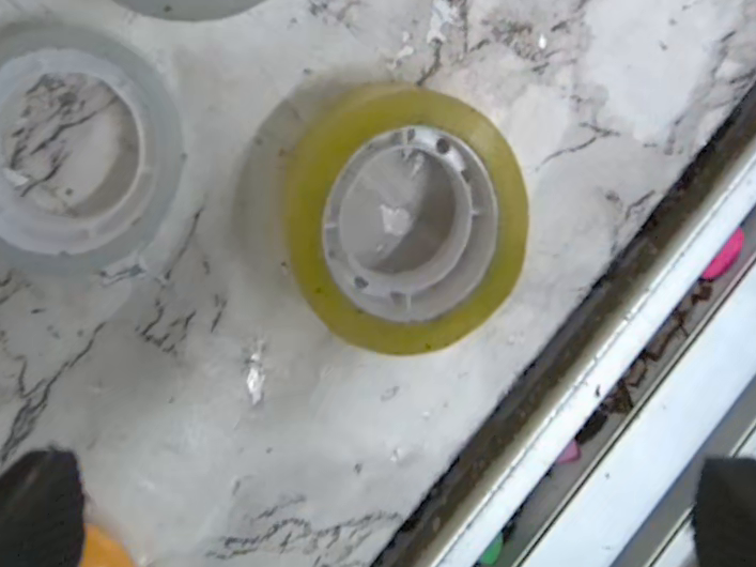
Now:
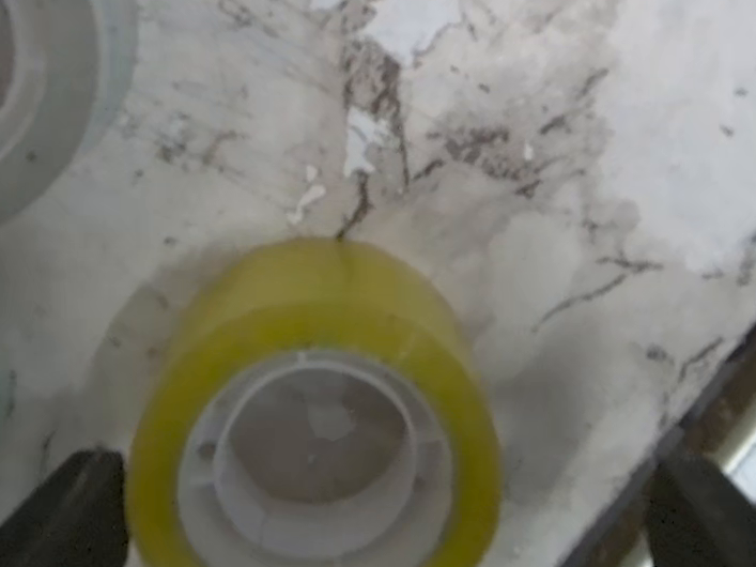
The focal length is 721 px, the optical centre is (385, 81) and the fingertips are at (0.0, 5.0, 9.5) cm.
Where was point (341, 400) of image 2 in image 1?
[406, 206]
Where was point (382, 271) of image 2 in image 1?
[453, 103]
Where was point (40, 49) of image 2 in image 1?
out of view
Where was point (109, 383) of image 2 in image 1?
[250, 172]
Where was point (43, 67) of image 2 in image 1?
out of view
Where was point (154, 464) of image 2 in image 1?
[310, 197]
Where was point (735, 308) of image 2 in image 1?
[662, 170]
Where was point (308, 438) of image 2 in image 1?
[380, 231]
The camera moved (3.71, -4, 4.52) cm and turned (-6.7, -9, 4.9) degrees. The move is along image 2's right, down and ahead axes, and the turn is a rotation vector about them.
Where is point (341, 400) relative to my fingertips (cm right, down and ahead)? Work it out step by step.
Match in image 1: (406, 206)
Lens distortion: small
Corrected for the turn = (406, 206) rotated by (6.7, 9, -4.9) degrees = (527, 115)
Parallax in y = 115 - 400 = -285 px
Pixels from centre = 115 - 81 = 34 px
Depth = (focal length * move down - pixels from centre * move ahead) / parallax = (721 * (-4) - 34 * 4.52) / (-285) = (-2884 - 153.68) / (-285) = -3037.68 / (-285) = 10.7 cm
Right of the camera: about -0.6 cm
Down from the camera: about 4.4 cm
From the fingertips = (right, down, depth) - fingertips = (-0.6, 4.4, 10.7) - (0.0, 5.0, 9.5) = (-0.6, -0.6, 1.2) cm
Between the fingers? maybe
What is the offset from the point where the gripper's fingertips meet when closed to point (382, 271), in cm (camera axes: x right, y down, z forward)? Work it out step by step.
Match in image 1: (453, 103)
Lens distortion: small
Corrected for the turn = (453, 103) rotated by (6.7, 9, -4.9) degrees = (568, 7)
Parallax in y = 7 - 271 = -264 px
Pixels from centre = 7 - 81 = -74 px
Depth = (focal length * move down - pixels from centre * move ahead) / parallax = (721 * (-4) - (-74) * 4.52) / (-264) = (-2884 - (-334.48)) / (-264) = -2549.52 / (-264) = 9.7 cm
Right of the camera: about 0.0 cm
Down from the camera: about 2.4 cm
From the fingertips = (right, down, depth) - fingertips = (0.0, 2.4, 9.7) - (0.0, 5.0, 9.5) = (0.0, -2.6, 0.2) cm
Between the fingers? no
